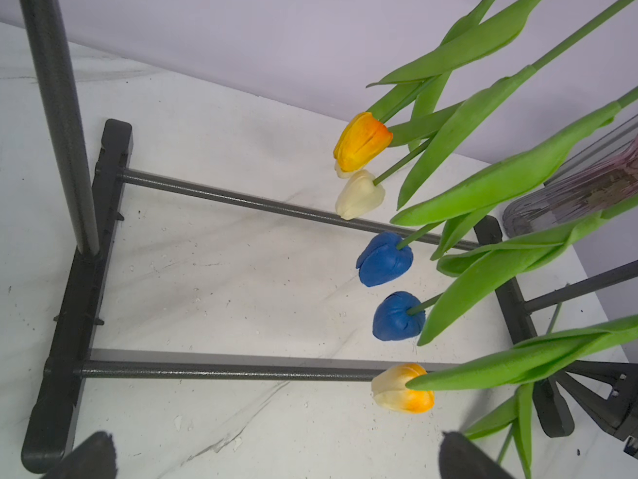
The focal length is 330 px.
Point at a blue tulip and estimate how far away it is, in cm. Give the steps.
Position in the image: (386, 266)
Edges: (372, 238), (393, 279)
Size in pixels = sqrt((393 - 372)**2 + (279 - 238)**2) = 46 px
True size ~ 3.5 cm
Depth = focal length * true size / size in pixels = 330 * 3.5 / 46 = 25.1 cm
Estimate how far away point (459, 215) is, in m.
0.21
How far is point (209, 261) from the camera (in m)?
0.36
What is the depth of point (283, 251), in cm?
39.7
